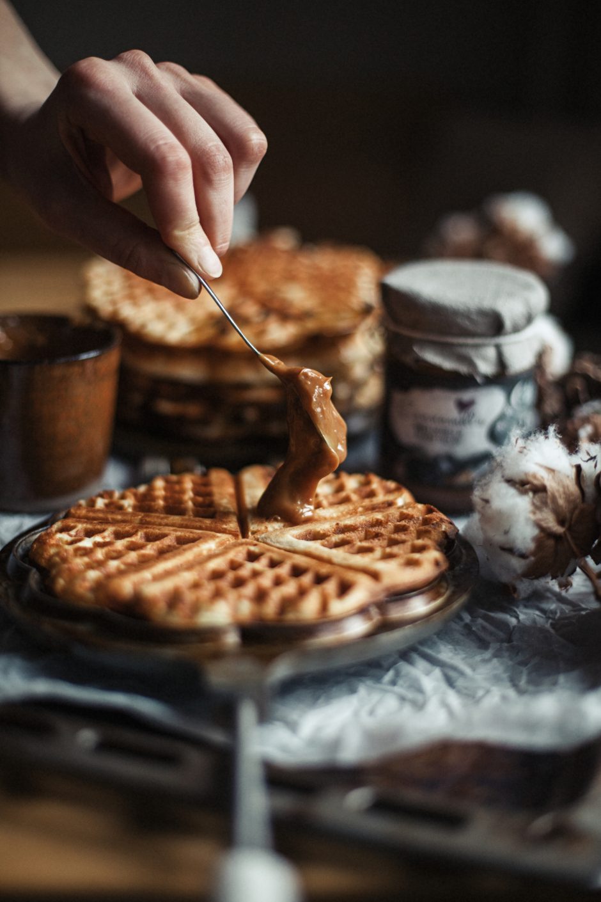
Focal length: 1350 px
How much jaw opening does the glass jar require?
7.1 cm
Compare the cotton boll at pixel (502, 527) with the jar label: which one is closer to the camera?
The cotton boll
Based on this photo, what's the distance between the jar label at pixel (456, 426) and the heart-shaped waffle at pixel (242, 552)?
13.5 cm
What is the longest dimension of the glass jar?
11.5 cm
